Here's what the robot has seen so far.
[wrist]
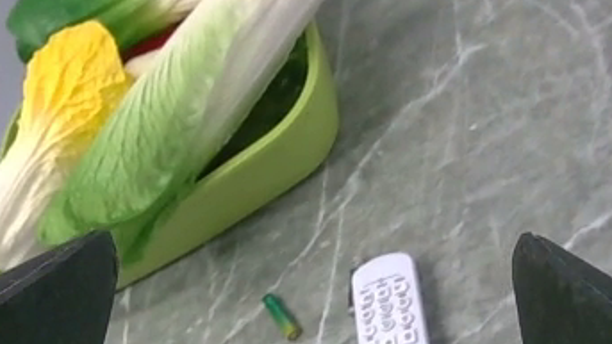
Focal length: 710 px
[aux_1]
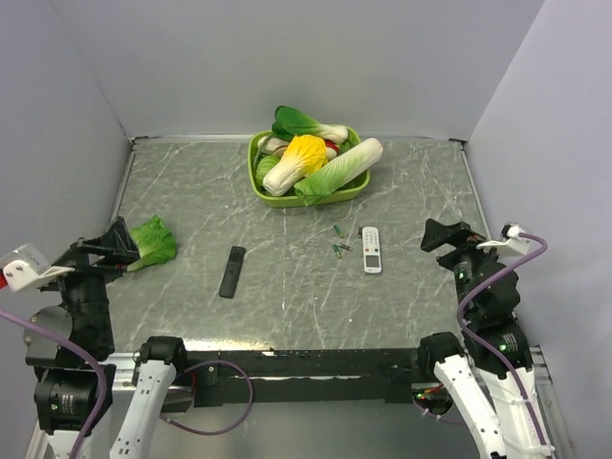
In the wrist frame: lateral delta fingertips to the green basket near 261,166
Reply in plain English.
To line the gripper up with the green basket near 261,166, it needs to move 53 mm to the left.
